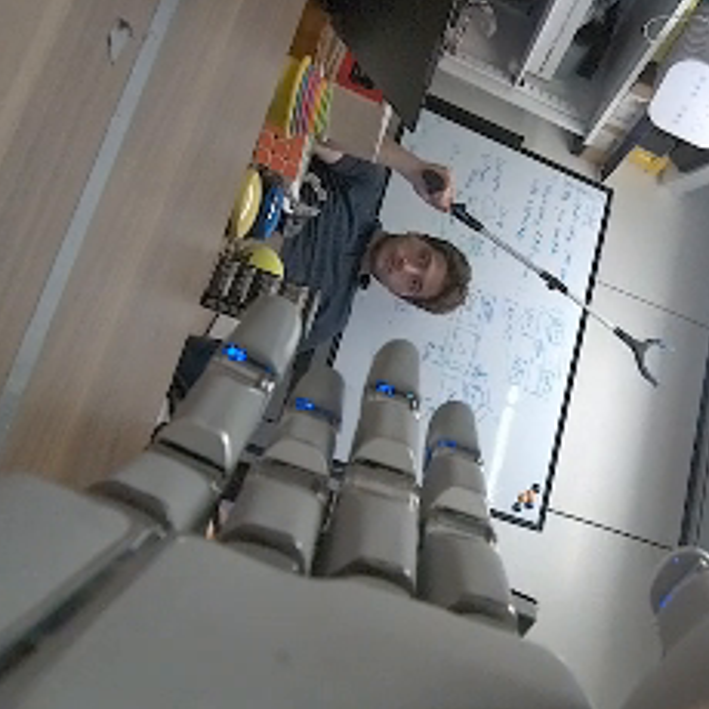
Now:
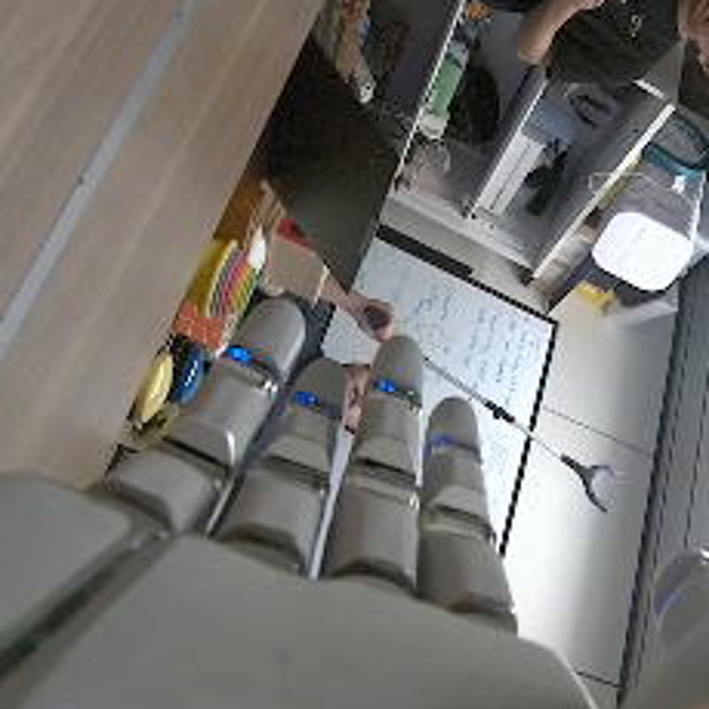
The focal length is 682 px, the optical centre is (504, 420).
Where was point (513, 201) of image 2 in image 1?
[563, 62]
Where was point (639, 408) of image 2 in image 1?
[696, 278]
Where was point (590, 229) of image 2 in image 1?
[644, 87]
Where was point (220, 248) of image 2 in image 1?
[296, 63]
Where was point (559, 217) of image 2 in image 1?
[610, 78]
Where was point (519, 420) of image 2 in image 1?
[574, 293]
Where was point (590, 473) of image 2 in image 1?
[643, 347]
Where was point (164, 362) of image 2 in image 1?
[253, 181]
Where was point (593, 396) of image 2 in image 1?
[648, 267]
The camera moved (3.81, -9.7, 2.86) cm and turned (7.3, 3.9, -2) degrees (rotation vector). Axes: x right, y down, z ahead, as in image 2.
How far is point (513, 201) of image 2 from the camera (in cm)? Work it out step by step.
In image 1: (563, 62)
Lens distortion: small, but non-square pixels can throw off triangulation
Estimated depth: about 264.5 cm
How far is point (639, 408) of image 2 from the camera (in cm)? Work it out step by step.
In image 1: (696, 278)
Lens distortion: small, but non-square pixels can throw off triangulation
Estimated depth: about 281.6 cm
